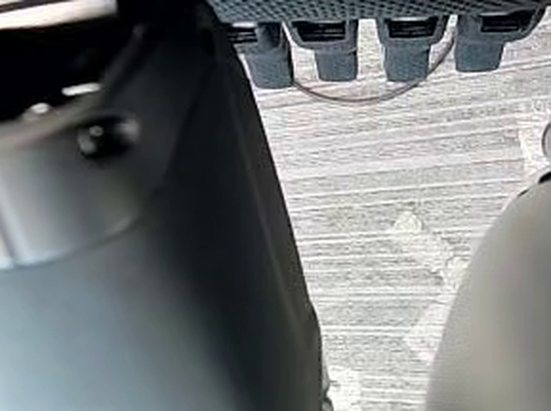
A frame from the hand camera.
Of the spot at pixel x=346, y=10 and the spot at pixel x=69, y=248, which lies nearer to the camera? Answer in a sentence.
When the spot at pixel x=346, y=10 and the spot at pixel x=69, y=248 are compared by distance to the camera, the closer is the spot at pixel x=69, y=248.
What's the distance between the spot at pixel x=338, y=63 and the spot at pixel x=260, y=139, in centimeters? Roughly is fine. Answer in a sentence.
The distance separating the spot at pixel x=338, y=63 and the spot at pixel x=260, y=139 is roughly 8 centimeters.
What margin of depth does the spot at pixel x=530, y=379 have over the spot at pixel x=260, y=139, in centimeters? Roughly is fine. Answer in a sentence.
Along the optical axis, the spot at pixel x=530, y=379 is offset behind the spot at pixel x=260, y=139 by 4 centimeters.
Is the spot at pixel x=426, y=301 located more distant from the camera compared to the spot at pixel x=170, y=339? True or false?
True
what depth is the spot at pixel x=338, y=63 at
(in centimeters) Roughly is fine. Answer in a sentence.
From where the picture was taken, the spot at pixel x=338, y=63 is about 14 centimeters away.
I need the actual distance from the spot at pixel x=170, y=339 to the spot at pixel x=346, y=10, not the on-screen one. (in centimeters) Roughly is fine. Answer in a sentence.
The vector from the spot at pixel x=170, y=339 to the spot at pixel x=346, y=10 has a length of 5 centimeters.
Let me check the distance from the spot at pixel x=426, y=301 to the spot at pixel x=69, y=248. (in centimeters) Roughly is fine. Answer in a sentence.
The segment joining the spot at pixel x=426, y=301 and the spot at pixel x=69, y=248 has a length of 67 centimeters.
